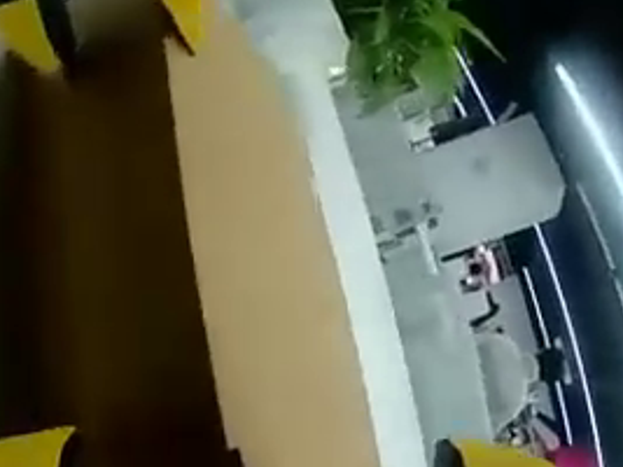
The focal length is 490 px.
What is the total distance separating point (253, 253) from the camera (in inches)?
6.41

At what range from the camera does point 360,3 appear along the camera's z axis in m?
0.59

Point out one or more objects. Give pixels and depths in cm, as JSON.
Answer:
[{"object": "shoe box", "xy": [206, 262], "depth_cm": 13.0}]

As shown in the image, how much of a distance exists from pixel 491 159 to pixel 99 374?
588.8 centimetres

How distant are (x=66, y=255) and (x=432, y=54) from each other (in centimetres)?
60.3

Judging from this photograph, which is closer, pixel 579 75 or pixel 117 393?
pixel 117 393

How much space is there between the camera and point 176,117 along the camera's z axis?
14.3 cm

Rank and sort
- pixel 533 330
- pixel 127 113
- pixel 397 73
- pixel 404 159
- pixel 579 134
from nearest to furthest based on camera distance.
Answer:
pixel 127 113
pixel 397 73
pixel 404 159
pixel 579 134
pixel 533 330

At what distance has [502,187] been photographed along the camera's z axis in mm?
5500

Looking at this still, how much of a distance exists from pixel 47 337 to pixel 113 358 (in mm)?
34

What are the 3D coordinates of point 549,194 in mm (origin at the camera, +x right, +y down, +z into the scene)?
(2899, -445, 5443)

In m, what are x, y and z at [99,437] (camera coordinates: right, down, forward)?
(-0.059, 0.059, 0.122)

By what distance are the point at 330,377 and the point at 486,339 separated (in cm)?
261.5

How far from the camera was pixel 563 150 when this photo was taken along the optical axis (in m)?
5.01

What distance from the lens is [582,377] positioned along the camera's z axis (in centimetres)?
529.1

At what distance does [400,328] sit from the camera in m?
1.07

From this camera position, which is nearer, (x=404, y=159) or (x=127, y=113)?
(x=127, y=113)

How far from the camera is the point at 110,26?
17.0 centimetres
